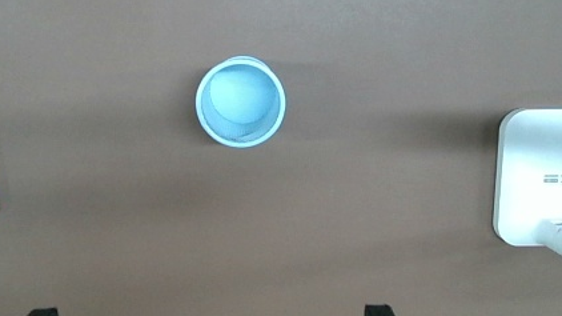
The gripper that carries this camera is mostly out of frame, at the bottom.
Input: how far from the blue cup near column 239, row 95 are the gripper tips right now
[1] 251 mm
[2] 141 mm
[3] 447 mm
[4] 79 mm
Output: [3]
